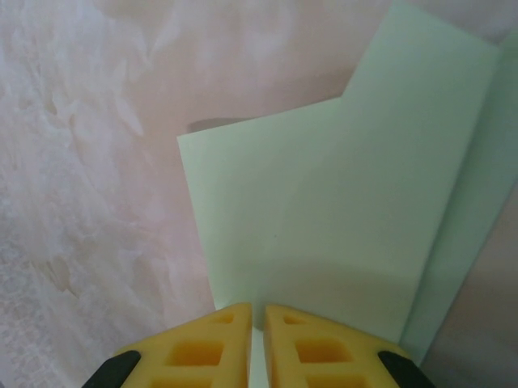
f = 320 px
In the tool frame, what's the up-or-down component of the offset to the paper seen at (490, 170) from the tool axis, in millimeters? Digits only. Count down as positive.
-54

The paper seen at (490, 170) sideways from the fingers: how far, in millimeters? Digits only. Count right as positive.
38

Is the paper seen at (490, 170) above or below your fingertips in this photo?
above

